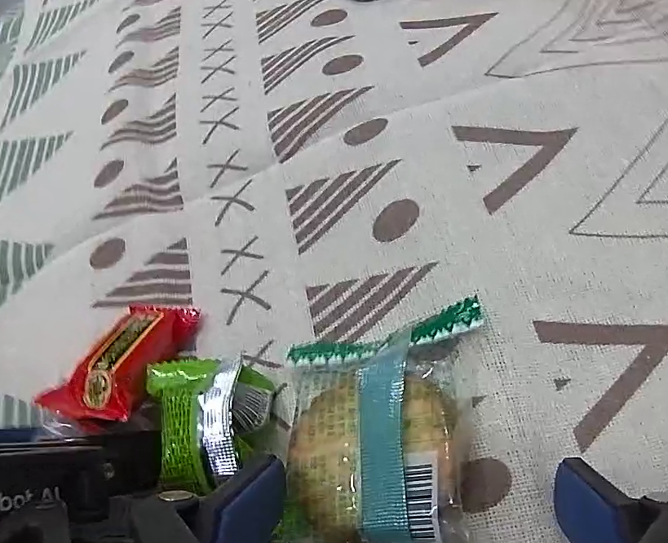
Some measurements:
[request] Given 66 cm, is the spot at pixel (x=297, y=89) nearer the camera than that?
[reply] Yes
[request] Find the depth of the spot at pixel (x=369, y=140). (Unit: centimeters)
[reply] 23.4 cm
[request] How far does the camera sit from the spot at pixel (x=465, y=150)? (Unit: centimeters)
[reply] 21.6 cm
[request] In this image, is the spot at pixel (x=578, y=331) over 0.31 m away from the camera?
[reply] No
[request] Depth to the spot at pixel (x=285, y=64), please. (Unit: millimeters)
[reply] 281 mm
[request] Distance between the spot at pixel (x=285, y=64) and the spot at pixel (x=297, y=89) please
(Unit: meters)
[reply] 0.023 m
